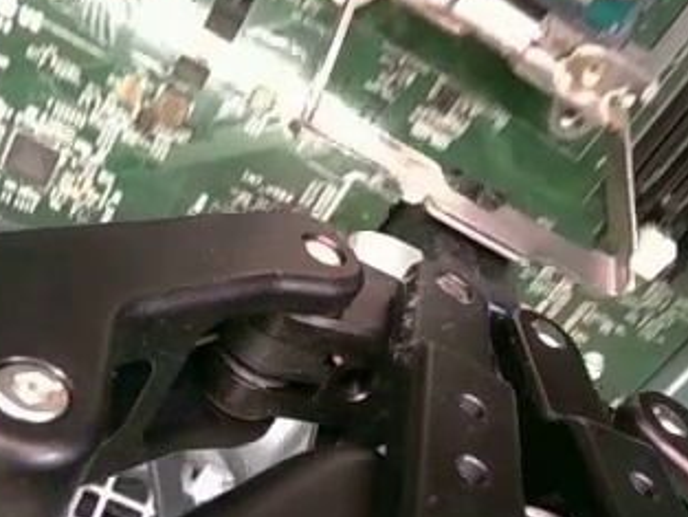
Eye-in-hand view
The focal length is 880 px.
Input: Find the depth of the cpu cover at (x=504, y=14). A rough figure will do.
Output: 177mm.
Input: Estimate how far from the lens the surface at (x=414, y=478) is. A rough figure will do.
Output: 76mm.
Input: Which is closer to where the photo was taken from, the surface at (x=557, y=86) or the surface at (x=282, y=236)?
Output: The surface at (x=282, y=236).
